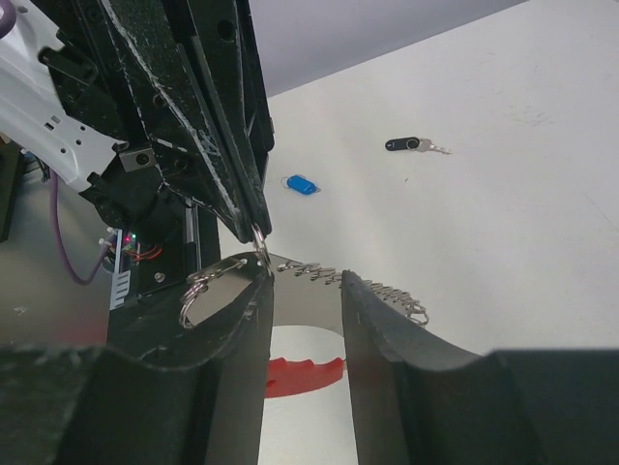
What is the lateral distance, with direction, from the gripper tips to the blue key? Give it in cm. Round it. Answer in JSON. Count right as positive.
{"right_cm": -2}
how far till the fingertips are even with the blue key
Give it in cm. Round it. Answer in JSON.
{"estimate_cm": 32}
